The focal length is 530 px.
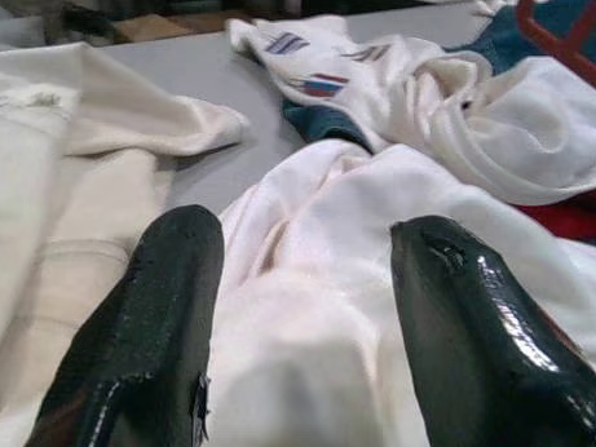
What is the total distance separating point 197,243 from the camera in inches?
3.34

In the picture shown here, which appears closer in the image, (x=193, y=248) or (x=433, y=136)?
(x=193, y=248)

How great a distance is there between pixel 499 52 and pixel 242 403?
0.43 m

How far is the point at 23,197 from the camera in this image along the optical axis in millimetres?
222

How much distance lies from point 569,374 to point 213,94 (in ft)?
1.56

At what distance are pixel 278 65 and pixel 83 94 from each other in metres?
0.24

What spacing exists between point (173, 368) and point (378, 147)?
279mm

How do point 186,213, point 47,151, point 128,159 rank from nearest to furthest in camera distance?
point 186,213, point 47,151, point 128,159

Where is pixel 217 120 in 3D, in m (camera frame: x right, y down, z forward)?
(-0.061, -0.078, 0.394)

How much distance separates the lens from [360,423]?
0.12 m

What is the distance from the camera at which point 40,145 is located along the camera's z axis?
252mm

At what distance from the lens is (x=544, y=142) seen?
0.27 m

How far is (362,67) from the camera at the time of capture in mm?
450

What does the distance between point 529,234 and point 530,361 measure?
14.7cm

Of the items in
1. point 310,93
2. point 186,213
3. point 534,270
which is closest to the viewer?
point 186,213

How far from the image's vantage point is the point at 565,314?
0.660 ft

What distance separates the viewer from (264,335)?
150 millimetres

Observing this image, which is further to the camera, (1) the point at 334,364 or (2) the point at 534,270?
(2) the point at 534,270

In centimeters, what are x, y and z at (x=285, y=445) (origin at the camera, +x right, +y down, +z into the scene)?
(-0.3, 4.9, 11.9)

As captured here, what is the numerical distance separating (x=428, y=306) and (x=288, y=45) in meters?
0.49

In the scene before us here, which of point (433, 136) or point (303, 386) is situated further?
point (433, 136)

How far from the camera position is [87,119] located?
31.3 cm

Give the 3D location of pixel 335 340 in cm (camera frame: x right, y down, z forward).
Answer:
(1.0, 3.2, 14.8)
